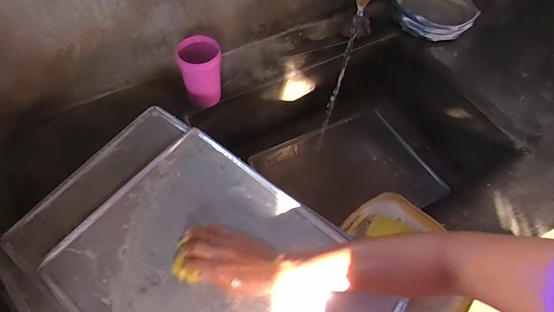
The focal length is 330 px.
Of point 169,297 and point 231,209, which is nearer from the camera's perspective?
point 169,297

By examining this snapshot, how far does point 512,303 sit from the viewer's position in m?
0.313

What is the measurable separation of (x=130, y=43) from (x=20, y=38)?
195 millimetres

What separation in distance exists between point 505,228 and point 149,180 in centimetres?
65.5

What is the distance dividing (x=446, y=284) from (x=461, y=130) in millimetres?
580

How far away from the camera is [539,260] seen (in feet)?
0.983

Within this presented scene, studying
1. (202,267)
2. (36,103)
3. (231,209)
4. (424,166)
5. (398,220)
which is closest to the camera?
(202,267)

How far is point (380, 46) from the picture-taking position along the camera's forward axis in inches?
36.58

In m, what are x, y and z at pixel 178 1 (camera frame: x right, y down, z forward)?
(-0.204, -0.317, 0.656)

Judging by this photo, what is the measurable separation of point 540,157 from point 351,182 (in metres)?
0.398

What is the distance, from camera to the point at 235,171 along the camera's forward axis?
0.552 meters

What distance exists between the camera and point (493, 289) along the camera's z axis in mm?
324

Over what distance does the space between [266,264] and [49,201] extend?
1.175 feet

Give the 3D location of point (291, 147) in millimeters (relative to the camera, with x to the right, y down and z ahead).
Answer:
(37, -23, 943)

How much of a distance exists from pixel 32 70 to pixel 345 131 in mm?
762

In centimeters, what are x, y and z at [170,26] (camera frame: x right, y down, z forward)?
(-23.0, -27.8, 68.4)

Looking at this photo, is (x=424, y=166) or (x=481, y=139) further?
(x=424, y=166)

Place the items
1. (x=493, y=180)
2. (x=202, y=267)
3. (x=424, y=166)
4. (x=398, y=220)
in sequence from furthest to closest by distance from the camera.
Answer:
(x=424, y=166)
(x=493, y=180)
(x=398, y=220)
(x=202, y=267)

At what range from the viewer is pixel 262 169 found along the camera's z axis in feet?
2.991

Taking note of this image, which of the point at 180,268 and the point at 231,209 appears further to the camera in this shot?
the point at 231,209

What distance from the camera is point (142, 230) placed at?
499 mm

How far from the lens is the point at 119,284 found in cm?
45.7

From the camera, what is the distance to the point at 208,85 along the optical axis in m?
0.700
